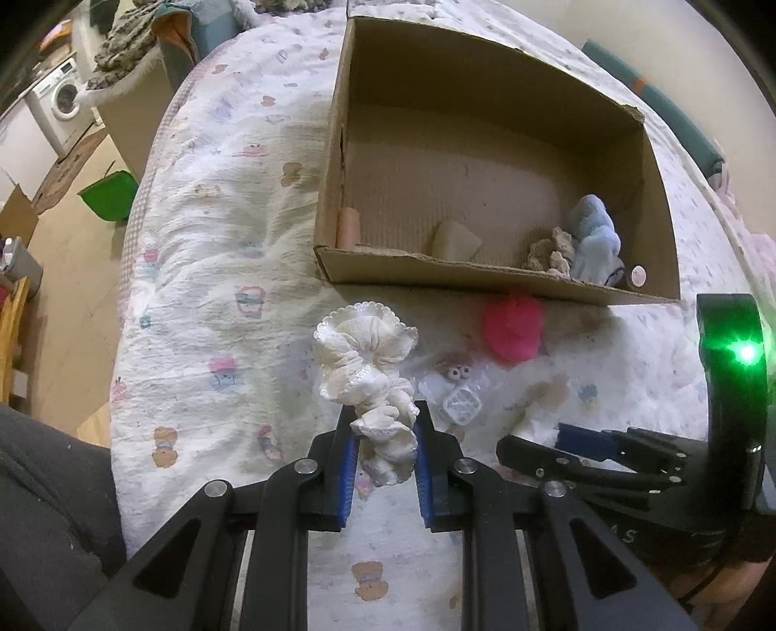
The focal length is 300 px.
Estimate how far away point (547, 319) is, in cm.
22.0
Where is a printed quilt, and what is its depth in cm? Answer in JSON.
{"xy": [204, 272], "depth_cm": 18.4}
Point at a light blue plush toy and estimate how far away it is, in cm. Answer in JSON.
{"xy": [594, 238], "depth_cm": 17.7}
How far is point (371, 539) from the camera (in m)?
0.143
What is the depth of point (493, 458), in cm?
17.7
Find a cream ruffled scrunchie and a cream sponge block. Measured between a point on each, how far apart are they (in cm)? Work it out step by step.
Cream ruffled scrunchie: at (369, 364), depth ≈ 10.6 cm
Cream sponge block: at (454, 238), depth ≈ 21.9 cm
Offset across the image ≈ 10.2 cm
Depth offset = 21.9 - 10.6 = 11.3 cm
Total distance = √(offset across the image² + depth offset²) = √(10.2² + 11.3²) = 15.2 cm
